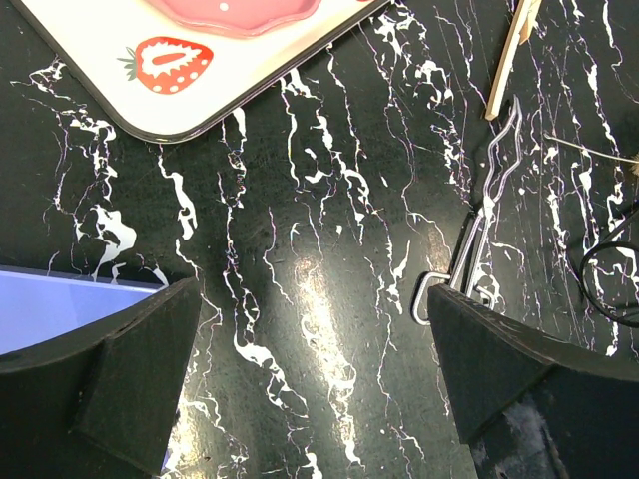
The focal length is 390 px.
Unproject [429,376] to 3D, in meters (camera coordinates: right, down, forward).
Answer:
(0.096, 0.118, 0.341)

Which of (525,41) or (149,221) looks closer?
(149,221)

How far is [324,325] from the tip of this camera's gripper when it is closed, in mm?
179

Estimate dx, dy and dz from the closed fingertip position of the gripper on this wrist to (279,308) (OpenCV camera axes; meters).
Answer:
(-0.032, 0.033, 0.164)

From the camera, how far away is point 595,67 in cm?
40.5

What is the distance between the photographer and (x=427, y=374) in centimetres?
34.1

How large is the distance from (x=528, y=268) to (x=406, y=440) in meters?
0.196

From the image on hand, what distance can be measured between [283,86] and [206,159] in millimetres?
89

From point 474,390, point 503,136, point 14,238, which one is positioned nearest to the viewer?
point 474,390

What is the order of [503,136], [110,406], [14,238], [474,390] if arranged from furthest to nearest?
[503,136] > [14,238] > [474,390] > [110,406]

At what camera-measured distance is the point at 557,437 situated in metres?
0.071

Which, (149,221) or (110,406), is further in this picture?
(149,221)

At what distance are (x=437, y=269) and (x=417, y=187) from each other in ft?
0.250

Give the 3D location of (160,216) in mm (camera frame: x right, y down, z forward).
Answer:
(-122, -21, 295)

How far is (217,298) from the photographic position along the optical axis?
302 mm

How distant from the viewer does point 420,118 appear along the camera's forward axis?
1.157 ft

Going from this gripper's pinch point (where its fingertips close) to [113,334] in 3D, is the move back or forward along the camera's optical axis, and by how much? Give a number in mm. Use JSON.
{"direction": "back", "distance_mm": 60}

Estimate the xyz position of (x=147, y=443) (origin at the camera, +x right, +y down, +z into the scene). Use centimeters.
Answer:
(-4.6, 5.4, 10.3)

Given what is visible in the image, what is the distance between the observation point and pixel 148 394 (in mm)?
103

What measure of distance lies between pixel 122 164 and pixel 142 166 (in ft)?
0.046

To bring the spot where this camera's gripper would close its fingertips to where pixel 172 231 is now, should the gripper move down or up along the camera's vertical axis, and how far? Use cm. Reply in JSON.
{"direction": "up", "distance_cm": 2.9}

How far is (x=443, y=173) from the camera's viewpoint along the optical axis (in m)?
0.355

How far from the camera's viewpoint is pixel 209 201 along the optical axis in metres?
0.305

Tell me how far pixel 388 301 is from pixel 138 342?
10.32 inches

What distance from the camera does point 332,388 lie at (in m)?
0.320

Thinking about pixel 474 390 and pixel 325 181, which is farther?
pixel 325 181

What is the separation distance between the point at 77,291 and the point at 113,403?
230 millimetres
